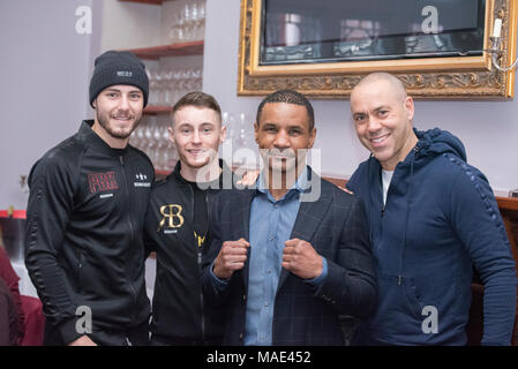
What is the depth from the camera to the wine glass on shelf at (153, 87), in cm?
442.2
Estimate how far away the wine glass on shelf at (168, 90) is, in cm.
433.6
